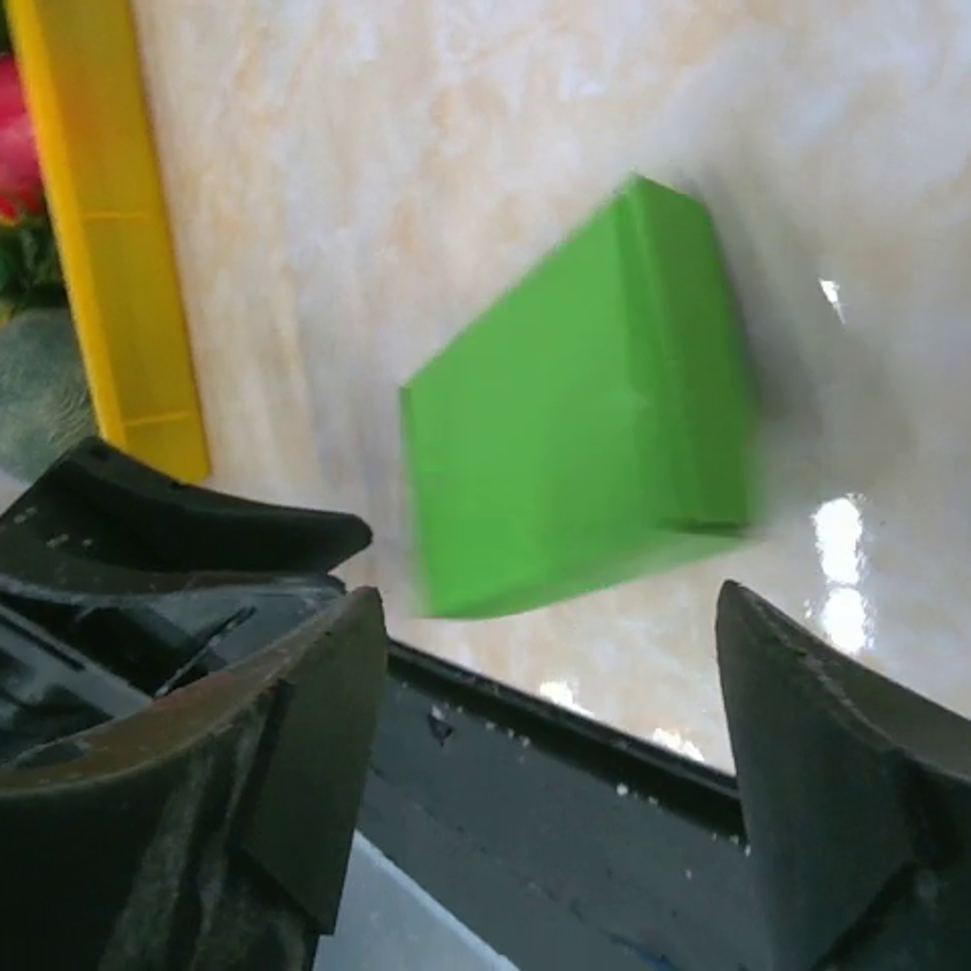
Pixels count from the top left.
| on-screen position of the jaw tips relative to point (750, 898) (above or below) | above |
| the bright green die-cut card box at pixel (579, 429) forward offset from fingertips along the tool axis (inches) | 2 |
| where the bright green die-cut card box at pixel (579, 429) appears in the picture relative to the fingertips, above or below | above |
